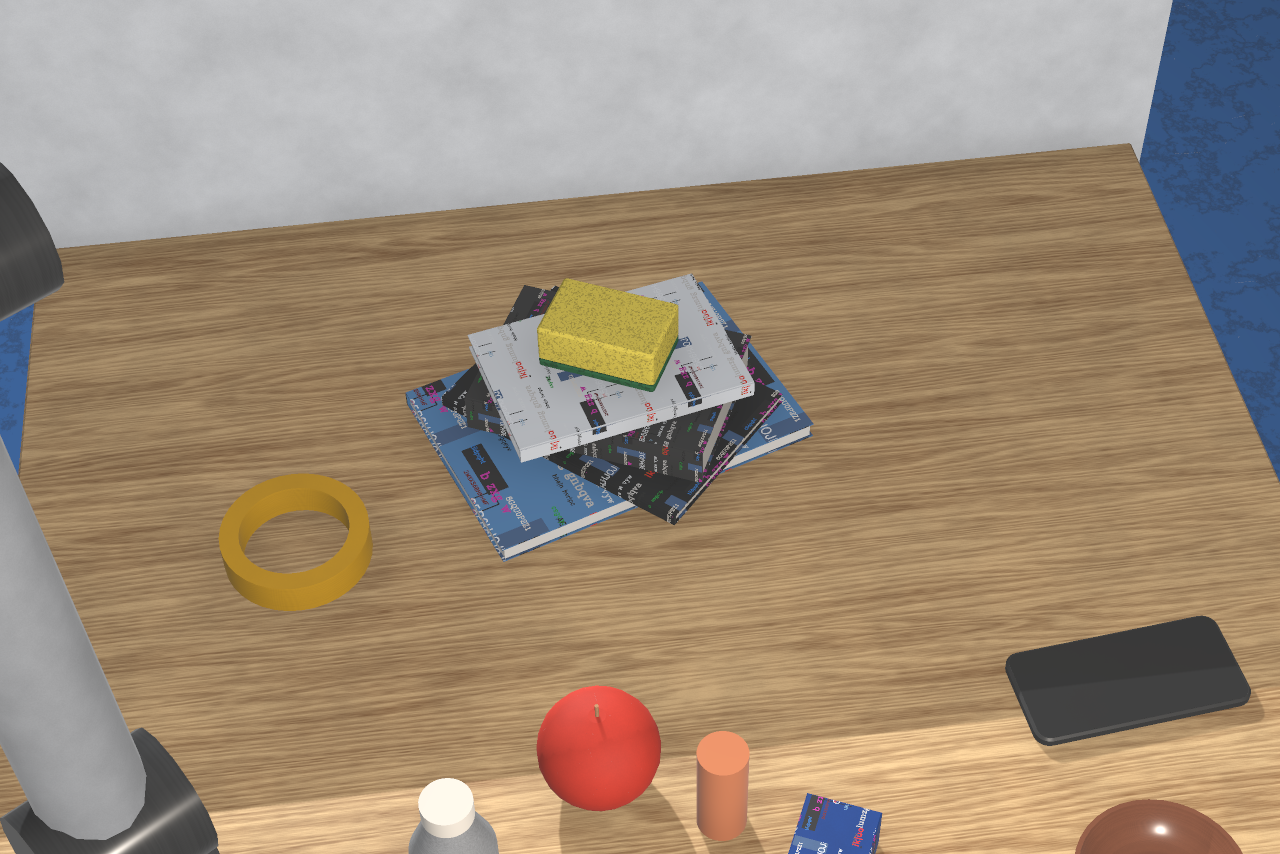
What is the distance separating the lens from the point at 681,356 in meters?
1.499

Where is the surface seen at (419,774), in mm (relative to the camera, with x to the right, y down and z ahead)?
(-140, 221, 1345)

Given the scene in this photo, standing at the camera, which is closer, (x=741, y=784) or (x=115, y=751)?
(x=115, y=751)

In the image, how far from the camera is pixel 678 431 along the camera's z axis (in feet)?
4.817

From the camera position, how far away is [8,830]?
119.2 cm

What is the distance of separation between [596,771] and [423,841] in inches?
5.83

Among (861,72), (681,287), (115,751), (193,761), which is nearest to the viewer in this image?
(115,751)

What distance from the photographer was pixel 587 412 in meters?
1.464

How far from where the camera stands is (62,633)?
109.1cm

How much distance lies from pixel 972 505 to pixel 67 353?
2.253 ft

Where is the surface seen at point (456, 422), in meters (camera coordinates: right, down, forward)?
(-0.133, -0.003, 1.531)

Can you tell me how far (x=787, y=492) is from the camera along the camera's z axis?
149.9cm

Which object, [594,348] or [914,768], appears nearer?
[914,768]

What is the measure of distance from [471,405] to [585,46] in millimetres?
303

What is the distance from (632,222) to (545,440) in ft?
1.001

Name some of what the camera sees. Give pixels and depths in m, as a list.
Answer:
- cylinder (722,785): 1.263 m

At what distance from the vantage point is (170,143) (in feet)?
5.316

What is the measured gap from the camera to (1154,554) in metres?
1.455
